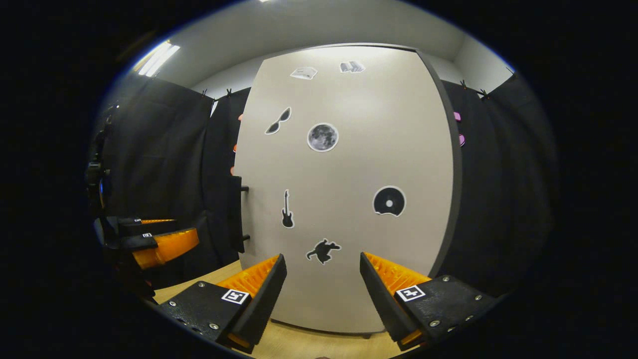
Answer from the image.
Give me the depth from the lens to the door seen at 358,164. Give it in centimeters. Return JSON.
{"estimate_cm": 22.0}

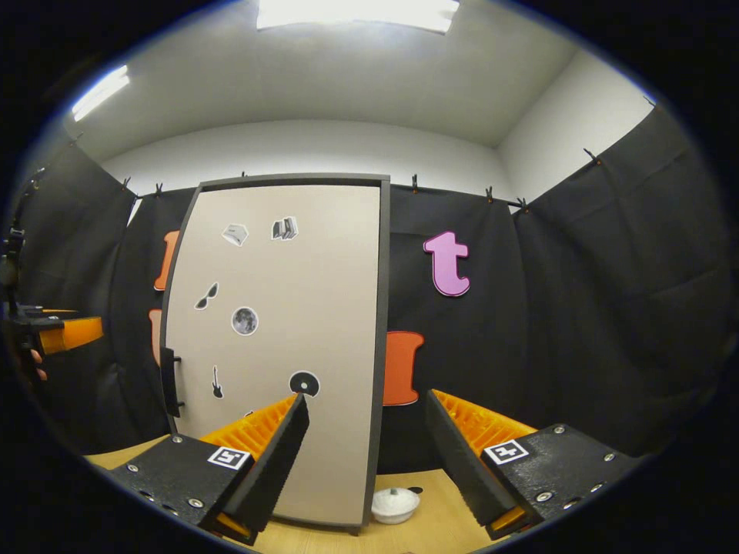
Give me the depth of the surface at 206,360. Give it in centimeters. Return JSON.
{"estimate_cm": 22.0}

